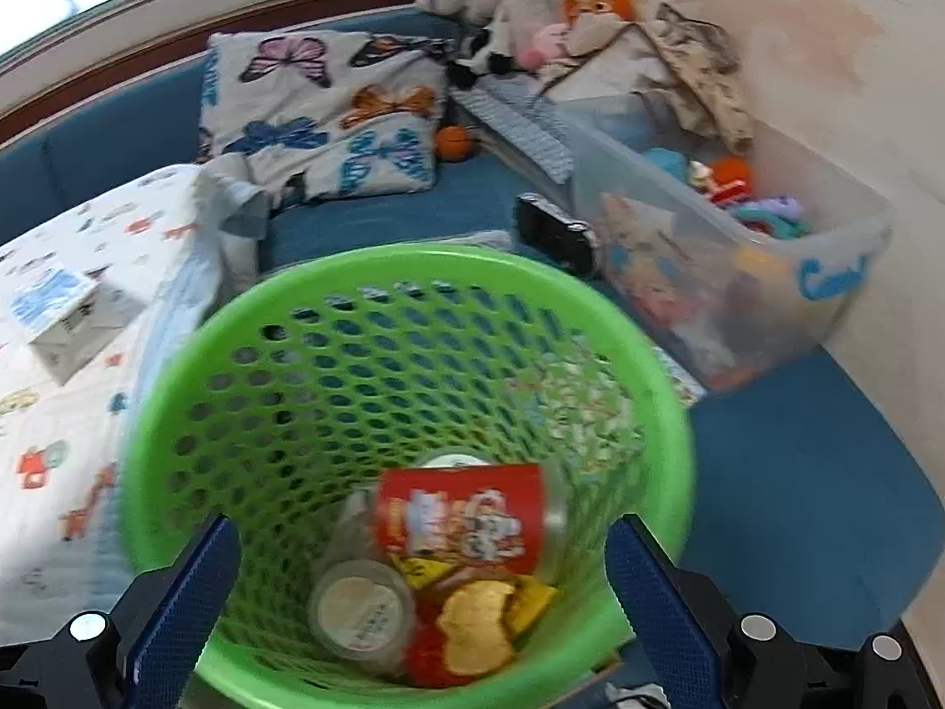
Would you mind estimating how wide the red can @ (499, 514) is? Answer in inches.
2.5 in
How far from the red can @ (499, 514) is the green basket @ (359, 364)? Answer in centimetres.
14.2 cm
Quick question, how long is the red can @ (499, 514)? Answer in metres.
0.118 m
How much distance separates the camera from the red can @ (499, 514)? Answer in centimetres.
30.5 cm
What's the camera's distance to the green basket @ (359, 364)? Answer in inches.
14.3 in
